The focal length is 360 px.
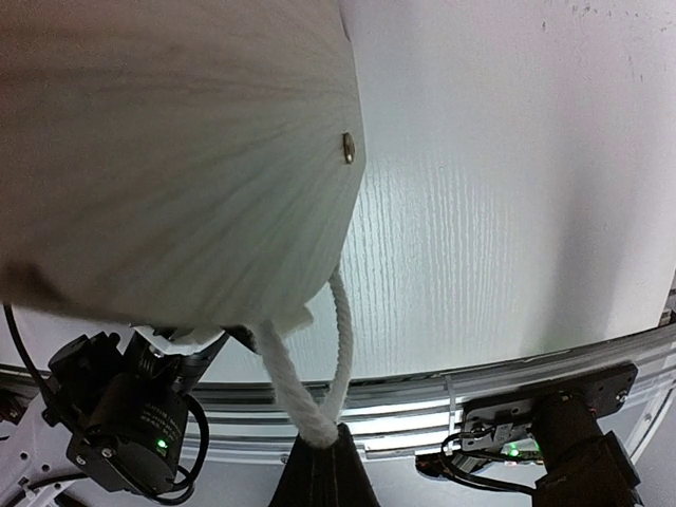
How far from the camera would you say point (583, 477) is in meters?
0.186

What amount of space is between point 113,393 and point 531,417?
13.75 inches

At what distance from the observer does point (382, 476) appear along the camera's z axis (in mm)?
357

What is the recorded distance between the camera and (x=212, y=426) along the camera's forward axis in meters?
0.333

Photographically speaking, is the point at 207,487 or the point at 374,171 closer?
the point at 374,171

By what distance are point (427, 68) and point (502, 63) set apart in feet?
0.166

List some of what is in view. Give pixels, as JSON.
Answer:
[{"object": "white cord", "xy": [283, 378]}]

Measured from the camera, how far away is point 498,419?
0.303 metres

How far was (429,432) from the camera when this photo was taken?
317 mm

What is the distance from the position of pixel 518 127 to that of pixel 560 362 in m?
0.223

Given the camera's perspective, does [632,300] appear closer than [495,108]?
No

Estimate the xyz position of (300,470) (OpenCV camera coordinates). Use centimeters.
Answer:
(-0.6, 4.7, 6.9)

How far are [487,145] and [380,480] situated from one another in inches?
14.36

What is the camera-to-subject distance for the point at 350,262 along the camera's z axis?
0.845 ft

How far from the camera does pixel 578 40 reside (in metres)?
0.177

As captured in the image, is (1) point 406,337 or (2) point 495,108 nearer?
(2) point 495,108

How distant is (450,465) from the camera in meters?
0.334

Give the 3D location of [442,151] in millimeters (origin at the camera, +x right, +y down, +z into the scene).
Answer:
(72, -66, 220)
